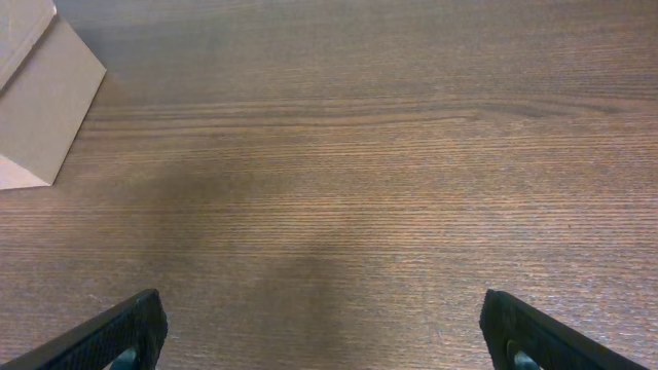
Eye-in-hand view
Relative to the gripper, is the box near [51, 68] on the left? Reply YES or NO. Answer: YES
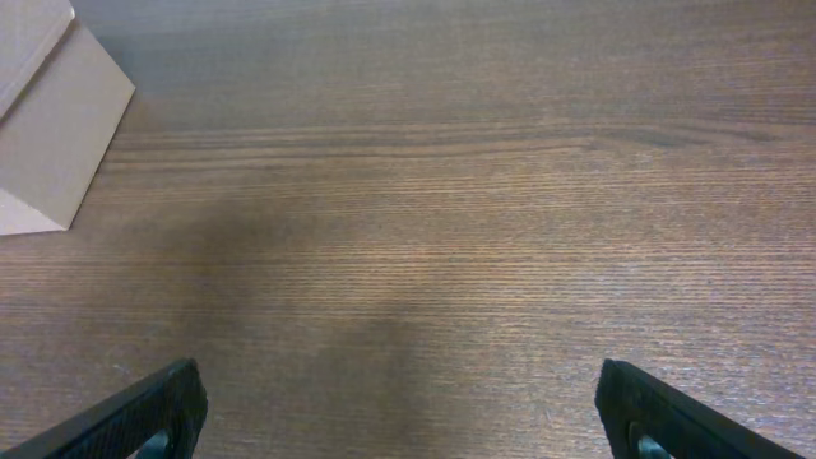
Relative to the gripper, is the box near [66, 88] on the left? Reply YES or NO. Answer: YES
